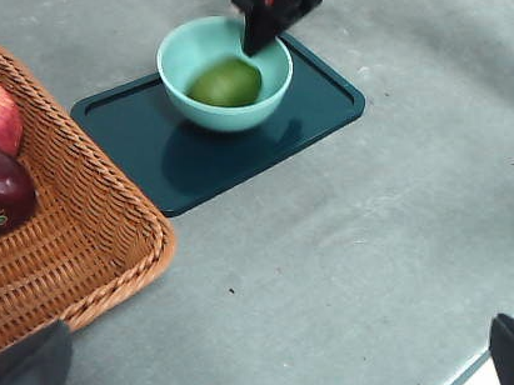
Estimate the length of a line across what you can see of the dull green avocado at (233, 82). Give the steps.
Physical span ≈ 6.4 cm
Edges: (193, 82), (260, 82)
Span in pixels = 260 - 193 = 67 px
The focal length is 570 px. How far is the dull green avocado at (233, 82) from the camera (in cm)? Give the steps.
Distance = focal length × physical span / span in pixels = 570 × 6.4 / 67 = 54.4 cm
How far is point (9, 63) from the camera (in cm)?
48.6
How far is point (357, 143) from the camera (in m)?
0.566
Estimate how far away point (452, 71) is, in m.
0.661
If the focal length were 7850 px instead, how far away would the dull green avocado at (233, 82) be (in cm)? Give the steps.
Distance = focal length × physical span / span in pixels = 7850 × 6.4 / 67 = 749.9 cm
